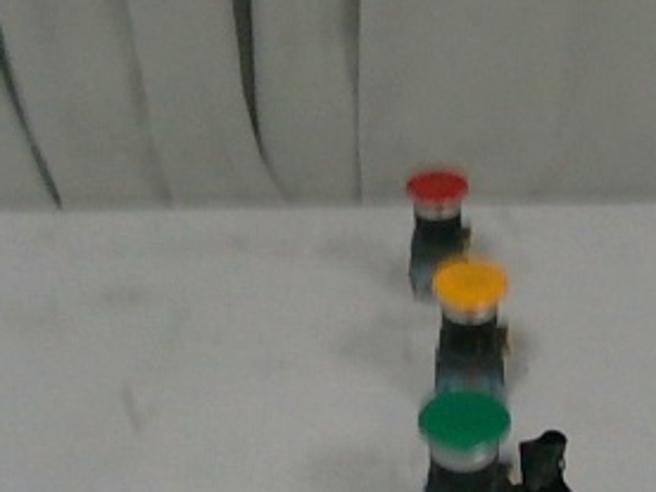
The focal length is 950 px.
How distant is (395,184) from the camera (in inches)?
27.22

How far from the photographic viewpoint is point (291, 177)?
27.34 inches

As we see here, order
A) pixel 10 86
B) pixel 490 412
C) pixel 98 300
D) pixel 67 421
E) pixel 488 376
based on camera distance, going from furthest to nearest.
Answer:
pixel 10 86, pixel 98 300, pixel 67 421, pixel 488 376, pixel 490 412

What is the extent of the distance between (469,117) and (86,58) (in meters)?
0.259

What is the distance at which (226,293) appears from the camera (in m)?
0.614

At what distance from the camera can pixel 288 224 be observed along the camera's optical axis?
0.692 metres

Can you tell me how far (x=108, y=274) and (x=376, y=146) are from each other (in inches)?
7.98

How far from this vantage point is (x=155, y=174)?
70.5cm

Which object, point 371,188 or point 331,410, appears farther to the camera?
point 371,188

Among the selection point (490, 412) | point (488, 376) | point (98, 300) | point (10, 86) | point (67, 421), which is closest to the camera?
point (490, 412)

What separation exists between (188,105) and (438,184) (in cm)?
19.3

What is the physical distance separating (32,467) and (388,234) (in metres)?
0.290

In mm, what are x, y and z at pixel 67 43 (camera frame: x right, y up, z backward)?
(-170, 133, -645)

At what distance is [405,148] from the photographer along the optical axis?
26.38 inches

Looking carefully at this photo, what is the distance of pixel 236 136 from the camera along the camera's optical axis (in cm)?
67.2

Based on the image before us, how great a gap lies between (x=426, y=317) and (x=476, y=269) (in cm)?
10.7

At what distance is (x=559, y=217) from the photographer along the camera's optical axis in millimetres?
671

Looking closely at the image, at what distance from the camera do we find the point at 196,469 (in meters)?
0.474

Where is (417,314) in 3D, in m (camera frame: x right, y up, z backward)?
(0.055, -0.043, -0.580)

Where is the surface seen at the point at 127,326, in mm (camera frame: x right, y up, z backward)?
(-122, -50, -590)

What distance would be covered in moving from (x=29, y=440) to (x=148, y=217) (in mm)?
243

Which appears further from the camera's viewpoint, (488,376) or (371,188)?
(371,188)

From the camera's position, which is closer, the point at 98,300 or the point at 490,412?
the point at 490,412
